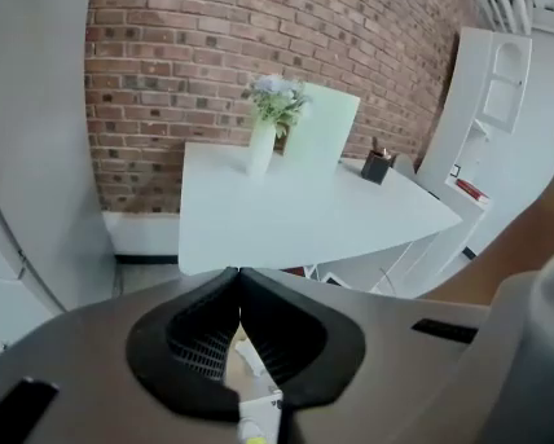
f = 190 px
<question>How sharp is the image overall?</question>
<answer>Somewhat soft and blurry</answer>
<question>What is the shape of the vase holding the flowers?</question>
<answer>Tall and roughly cylindrical</answer>
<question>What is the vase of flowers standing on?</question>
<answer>The vase of flowers is standing on the white table.</answer>
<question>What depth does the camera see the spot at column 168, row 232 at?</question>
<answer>~951 millimetres.</answer>
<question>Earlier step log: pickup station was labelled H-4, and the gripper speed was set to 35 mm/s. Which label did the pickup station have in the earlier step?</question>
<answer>The pickup station was labelled H-4.</answer>
